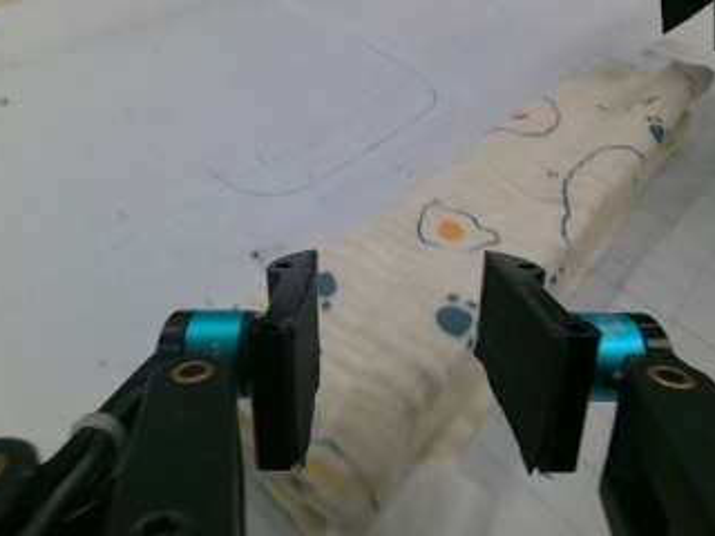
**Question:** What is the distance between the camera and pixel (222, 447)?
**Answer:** The camera is 0.054 m from pixel (222, 447).

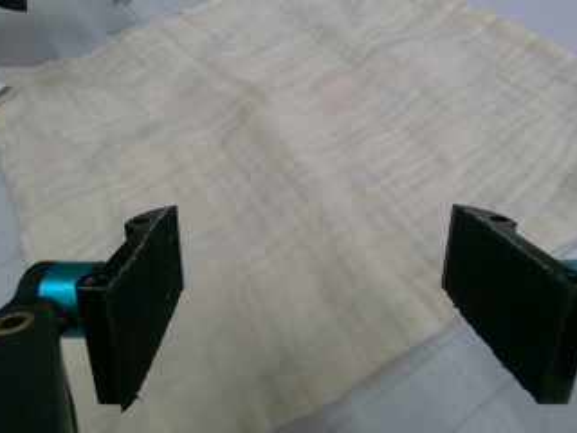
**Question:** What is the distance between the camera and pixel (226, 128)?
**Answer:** The camera is 0.214 m from pixel (226, 128).

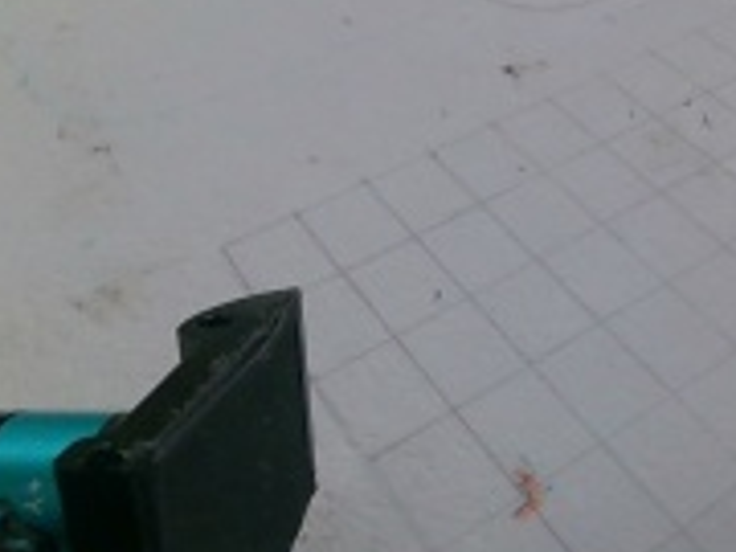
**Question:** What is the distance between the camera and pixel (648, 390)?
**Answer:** The camera is 0.179 m from pixel (648, 390).

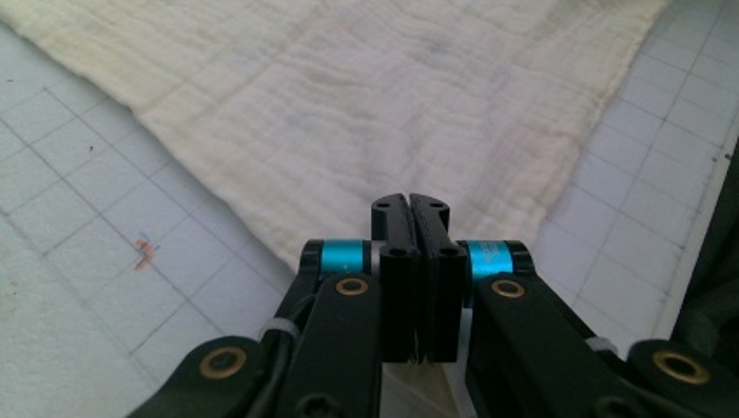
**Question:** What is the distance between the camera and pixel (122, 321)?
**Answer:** The camera is 0.113 m from pixel (122, 321).

